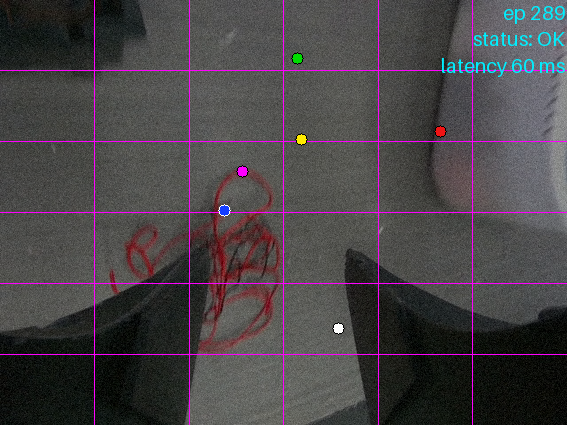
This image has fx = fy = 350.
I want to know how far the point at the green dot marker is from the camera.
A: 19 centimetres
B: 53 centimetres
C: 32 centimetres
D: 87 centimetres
C
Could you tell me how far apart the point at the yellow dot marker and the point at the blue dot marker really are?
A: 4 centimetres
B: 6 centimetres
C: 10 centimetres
C
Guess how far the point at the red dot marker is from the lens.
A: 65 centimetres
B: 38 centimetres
B
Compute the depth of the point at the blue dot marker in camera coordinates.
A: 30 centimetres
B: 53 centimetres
A
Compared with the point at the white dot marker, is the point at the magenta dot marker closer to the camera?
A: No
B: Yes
B
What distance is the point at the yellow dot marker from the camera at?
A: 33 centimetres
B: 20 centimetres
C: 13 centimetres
A
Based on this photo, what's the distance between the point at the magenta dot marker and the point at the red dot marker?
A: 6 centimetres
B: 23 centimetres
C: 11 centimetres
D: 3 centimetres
B
